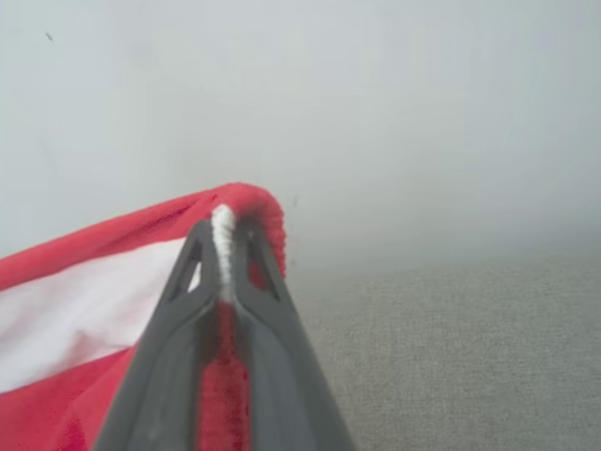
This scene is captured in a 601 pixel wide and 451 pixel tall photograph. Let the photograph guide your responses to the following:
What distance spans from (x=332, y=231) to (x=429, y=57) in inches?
8.21

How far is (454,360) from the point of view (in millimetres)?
297

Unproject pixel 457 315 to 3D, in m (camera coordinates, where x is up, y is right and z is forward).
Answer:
(-0.062, 0.108, 0.329)

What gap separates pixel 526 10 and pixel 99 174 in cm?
45.4

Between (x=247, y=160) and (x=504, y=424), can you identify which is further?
(x=247, y=160)

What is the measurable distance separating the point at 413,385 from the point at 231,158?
0.973 ft

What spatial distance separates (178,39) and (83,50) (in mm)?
104

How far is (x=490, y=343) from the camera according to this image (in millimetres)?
303

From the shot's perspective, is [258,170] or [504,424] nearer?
[504,424]

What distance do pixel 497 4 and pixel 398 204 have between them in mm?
203

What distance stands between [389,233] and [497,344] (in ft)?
0.752

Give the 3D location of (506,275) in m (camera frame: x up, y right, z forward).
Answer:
(-0.037, 0.151, 0.351)

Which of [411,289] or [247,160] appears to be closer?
[411,289]

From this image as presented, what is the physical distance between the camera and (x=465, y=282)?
1.161ft

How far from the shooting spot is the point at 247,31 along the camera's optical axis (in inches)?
15.90

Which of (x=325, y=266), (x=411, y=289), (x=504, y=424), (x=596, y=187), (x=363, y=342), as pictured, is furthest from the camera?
(x=325, y=266)

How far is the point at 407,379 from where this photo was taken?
0.960 ft

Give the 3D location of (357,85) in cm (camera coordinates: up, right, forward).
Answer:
(13.1, 5.2, 42.4)

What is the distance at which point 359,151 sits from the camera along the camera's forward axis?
464mm

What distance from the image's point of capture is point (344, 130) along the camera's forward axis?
45.2 cm

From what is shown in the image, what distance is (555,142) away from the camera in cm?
43.9

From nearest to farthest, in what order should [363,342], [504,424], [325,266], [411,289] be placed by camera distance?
1. [504,424]
2. [363,342]
3. [411,289]
4. [325,266]

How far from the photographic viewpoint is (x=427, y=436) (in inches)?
10.20
